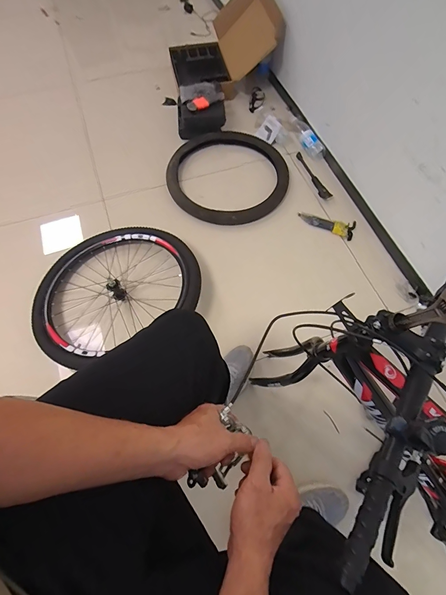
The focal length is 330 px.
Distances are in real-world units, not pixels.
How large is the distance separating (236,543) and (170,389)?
20.3 cm

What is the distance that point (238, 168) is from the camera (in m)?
1.295

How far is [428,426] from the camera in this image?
15.87 inches

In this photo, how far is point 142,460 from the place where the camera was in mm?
360

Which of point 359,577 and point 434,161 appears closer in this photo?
point 359,577

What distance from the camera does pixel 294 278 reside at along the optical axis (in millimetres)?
1208

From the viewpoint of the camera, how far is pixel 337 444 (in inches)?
36.95

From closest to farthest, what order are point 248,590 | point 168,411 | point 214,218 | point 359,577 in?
point 248,590 → point 359,577 → point 168,411 → point 214,218

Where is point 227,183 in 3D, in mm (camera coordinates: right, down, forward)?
(16, -438, 1261)

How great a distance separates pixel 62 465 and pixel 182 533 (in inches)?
8.00

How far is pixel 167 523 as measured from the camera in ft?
1.338

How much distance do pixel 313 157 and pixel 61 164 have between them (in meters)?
1.434

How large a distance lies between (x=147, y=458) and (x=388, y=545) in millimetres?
316

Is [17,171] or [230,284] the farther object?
[17,171]

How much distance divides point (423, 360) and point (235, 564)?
13.39 inches

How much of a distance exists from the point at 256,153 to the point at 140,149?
1.323m

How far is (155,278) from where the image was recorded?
1073mm

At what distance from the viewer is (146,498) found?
413 mm

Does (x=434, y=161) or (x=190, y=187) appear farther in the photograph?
(x=190, y=187)

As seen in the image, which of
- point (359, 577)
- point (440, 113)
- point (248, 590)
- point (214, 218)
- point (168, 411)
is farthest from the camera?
point (214, 218)

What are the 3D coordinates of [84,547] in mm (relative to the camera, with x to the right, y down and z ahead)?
(-145, 262, 343)

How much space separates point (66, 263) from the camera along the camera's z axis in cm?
112.7

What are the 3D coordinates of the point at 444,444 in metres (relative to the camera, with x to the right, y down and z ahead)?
(0.264, 0.176, 0.390)
